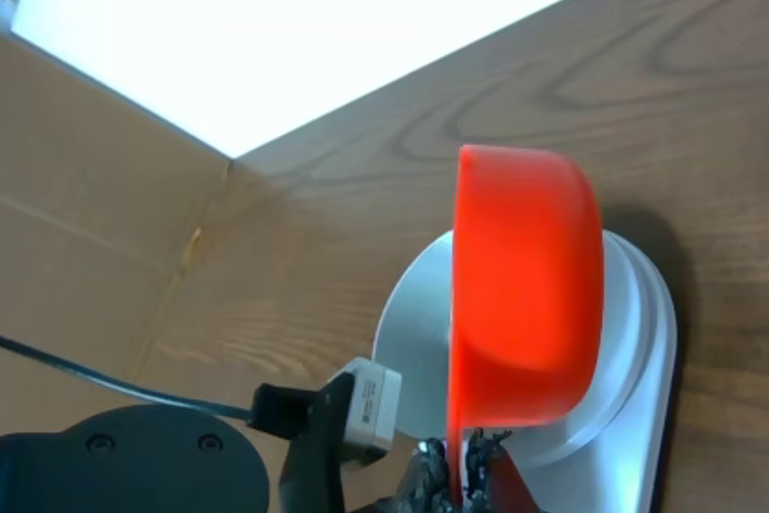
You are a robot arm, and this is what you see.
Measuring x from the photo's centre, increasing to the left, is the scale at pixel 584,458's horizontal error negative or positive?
Negative
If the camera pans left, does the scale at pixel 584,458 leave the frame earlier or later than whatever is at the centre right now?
Earlier
